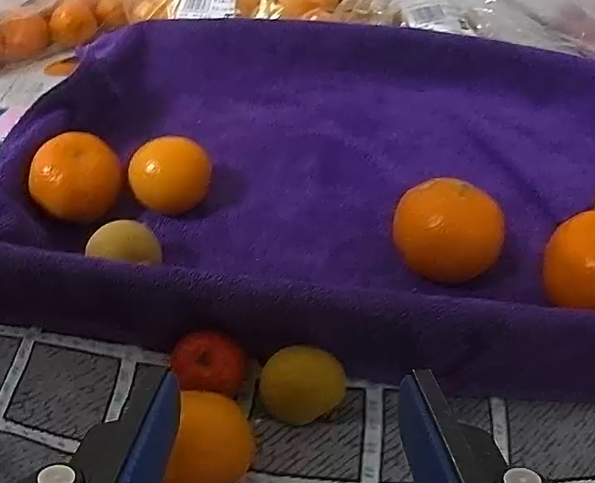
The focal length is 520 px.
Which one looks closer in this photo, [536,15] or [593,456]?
[593,456]

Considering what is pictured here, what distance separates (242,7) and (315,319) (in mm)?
256

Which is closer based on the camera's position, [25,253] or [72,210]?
[25,253]

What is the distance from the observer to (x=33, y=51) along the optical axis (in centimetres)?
35.5

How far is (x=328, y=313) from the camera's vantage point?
5.82 inches

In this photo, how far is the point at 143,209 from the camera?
8.64 inches

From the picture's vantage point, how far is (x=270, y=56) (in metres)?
0.294

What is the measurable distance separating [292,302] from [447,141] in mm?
150

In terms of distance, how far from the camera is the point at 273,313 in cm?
15.1

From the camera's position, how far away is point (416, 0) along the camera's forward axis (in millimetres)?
296

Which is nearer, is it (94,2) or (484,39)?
(484,39)

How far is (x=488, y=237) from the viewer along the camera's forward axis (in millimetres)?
174

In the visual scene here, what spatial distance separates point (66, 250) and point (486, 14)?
0.269 m

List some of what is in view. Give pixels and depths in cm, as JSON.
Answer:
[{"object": "red fruit", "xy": [209, 360], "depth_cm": 15.1}, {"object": "purple towel", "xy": [347, 116], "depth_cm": 27.1}, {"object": "small yellow fruit", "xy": [123, 243], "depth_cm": 17.5}]

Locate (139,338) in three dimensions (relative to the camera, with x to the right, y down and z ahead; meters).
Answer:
(-0.054, 0.033, 0.169)

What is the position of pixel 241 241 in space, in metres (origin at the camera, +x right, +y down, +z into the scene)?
(-0.023, 0.000, 0.206)

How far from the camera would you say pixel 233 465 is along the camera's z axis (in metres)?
0.128

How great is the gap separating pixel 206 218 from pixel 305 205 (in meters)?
0.042
